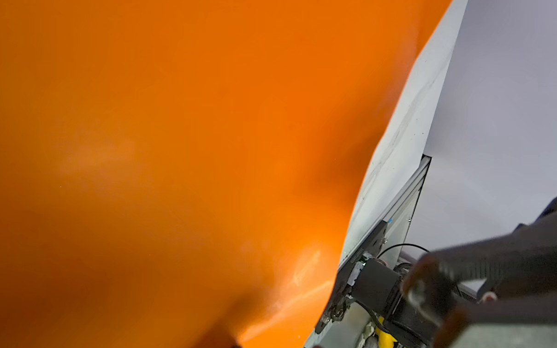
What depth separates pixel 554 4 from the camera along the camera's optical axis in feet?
1.396

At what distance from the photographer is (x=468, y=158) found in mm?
596

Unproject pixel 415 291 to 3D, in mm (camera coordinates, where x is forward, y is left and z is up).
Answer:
(93, -41, -33)

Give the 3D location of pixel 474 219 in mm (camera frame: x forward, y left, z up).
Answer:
(651, -413, -91)

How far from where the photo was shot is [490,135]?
551 millimetres

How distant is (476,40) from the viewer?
0.491 metres

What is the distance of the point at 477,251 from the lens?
0.305ft

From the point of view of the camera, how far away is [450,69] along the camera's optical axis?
53.2 cm

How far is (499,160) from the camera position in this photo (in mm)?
562

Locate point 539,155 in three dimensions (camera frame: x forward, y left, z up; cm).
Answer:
(51.9, -43.4, 2.8)

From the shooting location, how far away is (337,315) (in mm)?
446

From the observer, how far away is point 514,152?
1.773 ft
